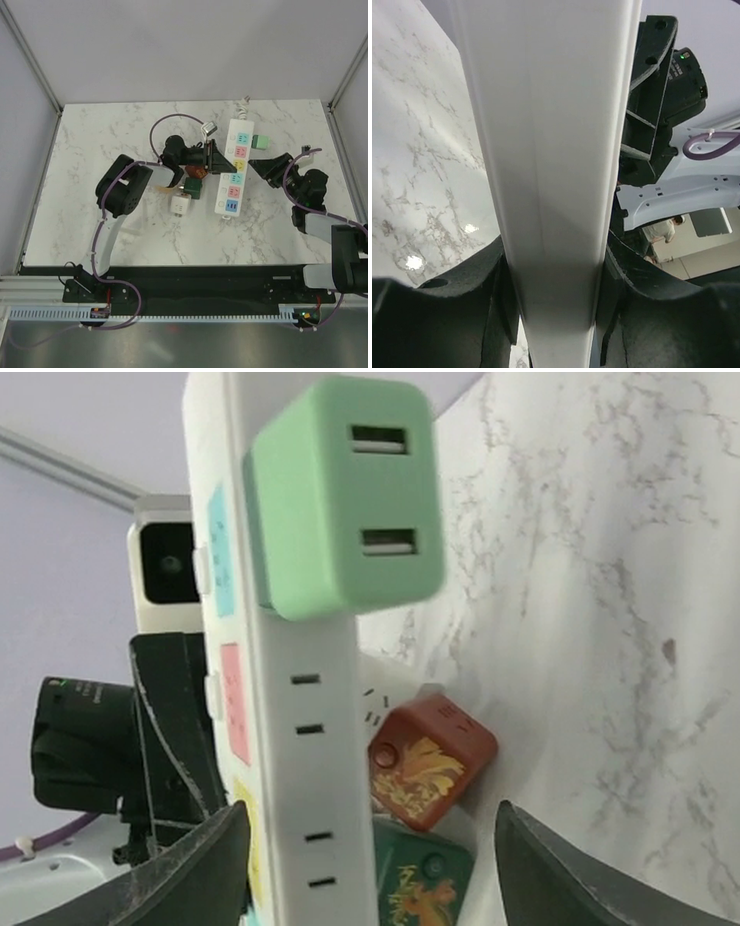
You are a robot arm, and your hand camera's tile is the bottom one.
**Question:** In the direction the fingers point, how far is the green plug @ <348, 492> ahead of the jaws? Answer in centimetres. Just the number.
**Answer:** 2.3

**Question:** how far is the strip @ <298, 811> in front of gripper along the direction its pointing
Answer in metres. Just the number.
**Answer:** 0.006

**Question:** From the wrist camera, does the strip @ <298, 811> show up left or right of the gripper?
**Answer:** left

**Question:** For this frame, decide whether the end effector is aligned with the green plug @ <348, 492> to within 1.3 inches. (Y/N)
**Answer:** N.

